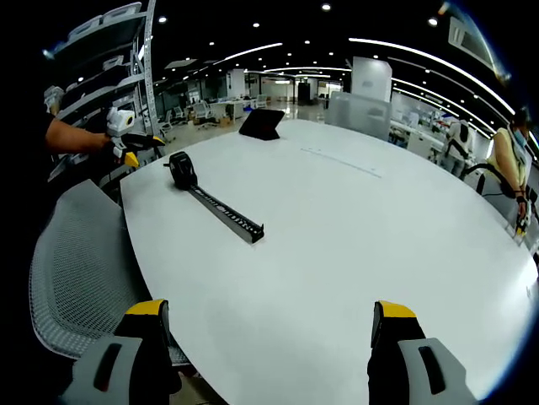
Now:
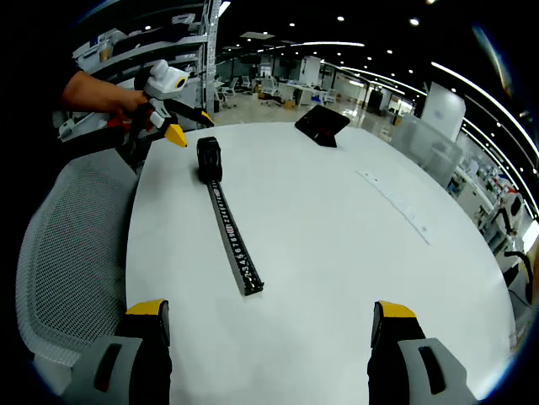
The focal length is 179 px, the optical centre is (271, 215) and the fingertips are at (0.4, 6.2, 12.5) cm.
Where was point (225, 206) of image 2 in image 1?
[210, 198]
